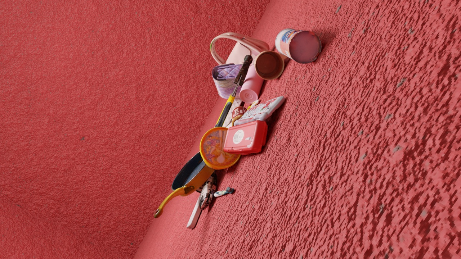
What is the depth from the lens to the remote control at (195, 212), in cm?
109.7
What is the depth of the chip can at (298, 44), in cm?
78.2
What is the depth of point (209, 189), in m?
1.001
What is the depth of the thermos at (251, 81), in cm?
116.3
